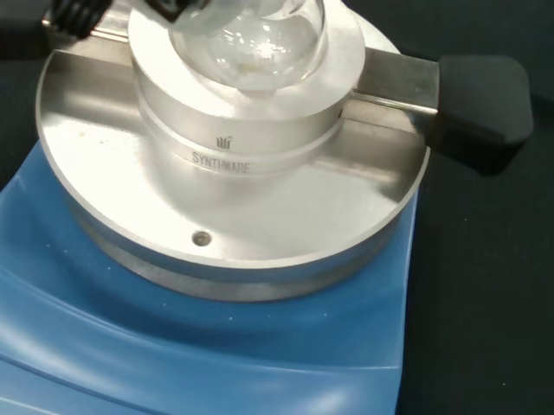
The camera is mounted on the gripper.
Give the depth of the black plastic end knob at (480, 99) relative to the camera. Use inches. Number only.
6.9
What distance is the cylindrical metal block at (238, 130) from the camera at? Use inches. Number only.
6.4
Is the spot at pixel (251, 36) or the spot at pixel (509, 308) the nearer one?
spot at pixel (251, 36)
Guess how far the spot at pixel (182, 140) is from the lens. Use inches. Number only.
6.7
